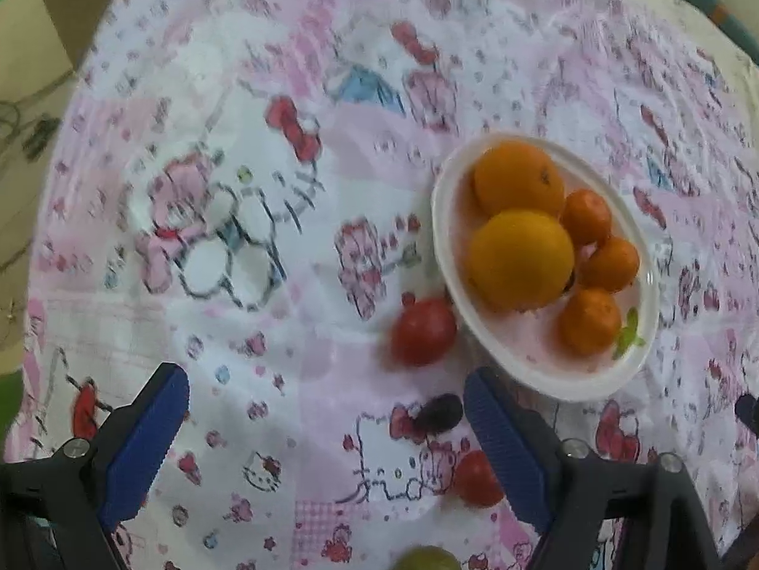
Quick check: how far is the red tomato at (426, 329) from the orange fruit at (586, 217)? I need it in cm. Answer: 15.3 centimeters
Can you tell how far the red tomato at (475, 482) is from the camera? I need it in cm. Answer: 15.9 centimeters
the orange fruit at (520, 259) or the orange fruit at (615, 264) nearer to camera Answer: the orange fruit at (520, 259)
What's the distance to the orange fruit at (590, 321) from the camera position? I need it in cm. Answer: 18.7 centimeters
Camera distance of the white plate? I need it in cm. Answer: 20.2 centimeters
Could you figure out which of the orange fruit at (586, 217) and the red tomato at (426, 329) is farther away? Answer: the orange fruit
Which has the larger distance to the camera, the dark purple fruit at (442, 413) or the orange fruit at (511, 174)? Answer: the orange fruit
